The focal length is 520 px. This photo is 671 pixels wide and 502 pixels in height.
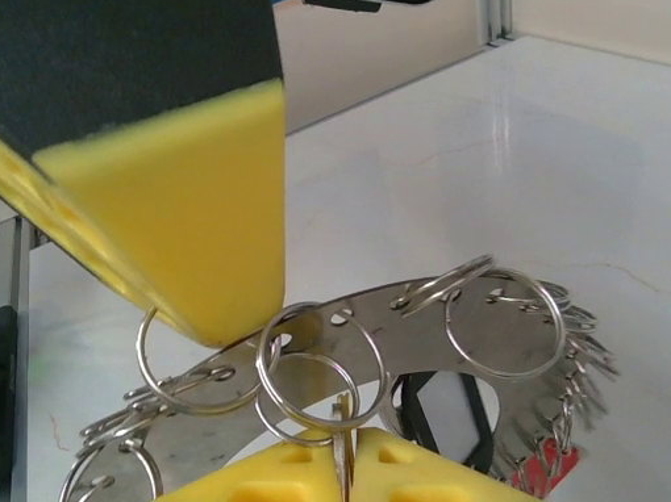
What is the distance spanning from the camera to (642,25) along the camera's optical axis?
2.024ft

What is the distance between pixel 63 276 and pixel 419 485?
0.529 metres

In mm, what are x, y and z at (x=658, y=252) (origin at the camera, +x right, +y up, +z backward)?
(227, -1, -358)

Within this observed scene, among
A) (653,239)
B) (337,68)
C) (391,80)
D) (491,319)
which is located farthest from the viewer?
(391,80)

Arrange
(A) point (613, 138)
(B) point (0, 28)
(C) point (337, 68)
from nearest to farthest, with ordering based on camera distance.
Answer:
(B) point (0, 28)
(A) point (613, 138)
(C) point (337, 68)

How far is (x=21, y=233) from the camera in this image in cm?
61.5

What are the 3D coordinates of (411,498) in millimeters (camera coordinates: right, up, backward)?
(10, -34, -70)

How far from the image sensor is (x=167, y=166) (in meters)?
0.066

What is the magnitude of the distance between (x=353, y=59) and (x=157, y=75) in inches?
28.99

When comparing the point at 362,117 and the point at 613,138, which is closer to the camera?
the point at 613,138

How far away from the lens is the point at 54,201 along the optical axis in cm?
6.4

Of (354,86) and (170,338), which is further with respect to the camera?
(354,86)

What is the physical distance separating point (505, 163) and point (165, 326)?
1.120 feet

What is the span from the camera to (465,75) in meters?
0.678

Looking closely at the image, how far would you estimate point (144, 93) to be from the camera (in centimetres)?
6.5

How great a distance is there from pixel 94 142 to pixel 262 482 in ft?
0.162

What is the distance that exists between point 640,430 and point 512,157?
29.9 centimetres

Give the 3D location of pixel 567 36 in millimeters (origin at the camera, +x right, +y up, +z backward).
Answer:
(324, 299, -722)

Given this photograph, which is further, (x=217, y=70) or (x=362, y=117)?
(x=362, y=117)

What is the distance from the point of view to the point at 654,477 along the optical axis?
24.3cm

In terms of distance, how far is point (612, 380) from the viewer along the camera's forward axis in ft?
0.945

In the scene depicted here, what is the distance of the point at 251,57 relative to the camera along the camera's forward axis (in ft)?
0.243

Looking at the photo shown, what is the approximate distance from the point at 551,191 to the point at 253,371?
15.91 inches
